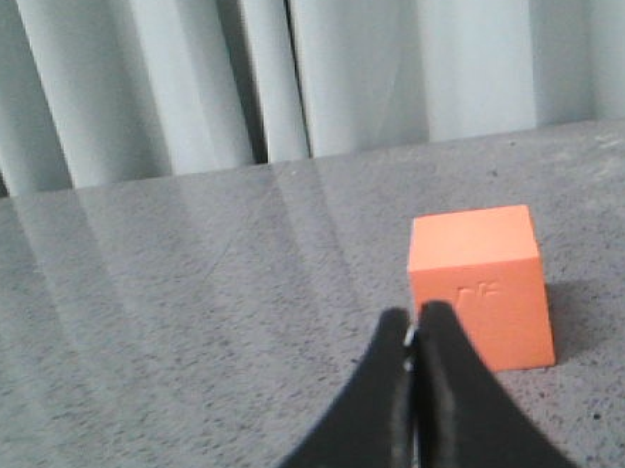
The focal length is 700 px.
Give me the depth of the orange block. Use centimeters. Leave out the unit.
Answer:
31.9
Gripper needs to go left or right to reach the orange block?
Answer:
right
